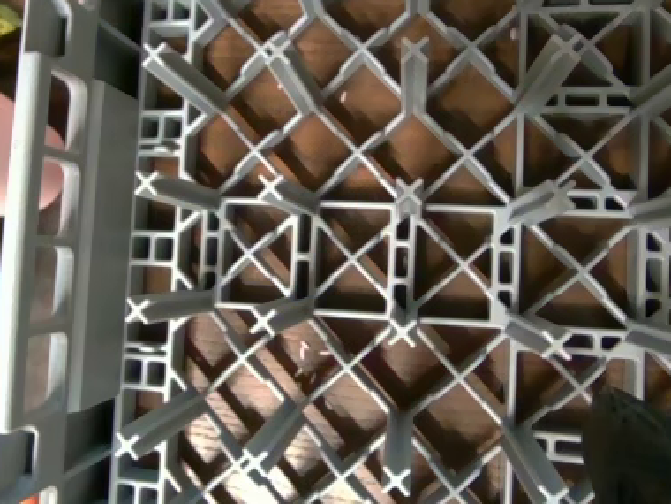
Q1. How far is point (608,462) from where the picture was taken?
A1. roughly 86 mm

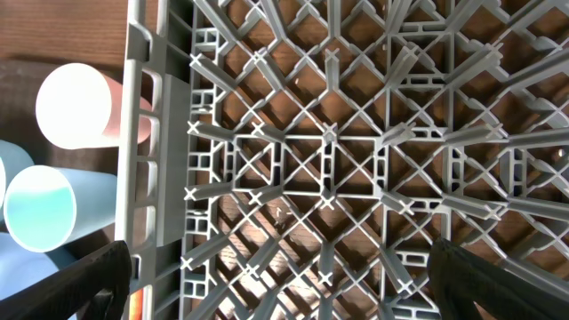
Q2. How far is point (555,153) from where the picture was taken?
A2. roughly 249 mm

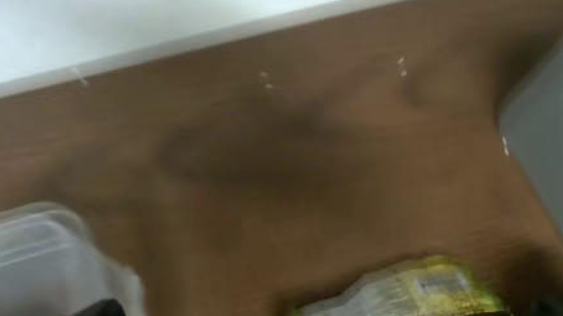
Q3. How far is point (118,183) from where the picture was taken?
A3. roughly 326 mm

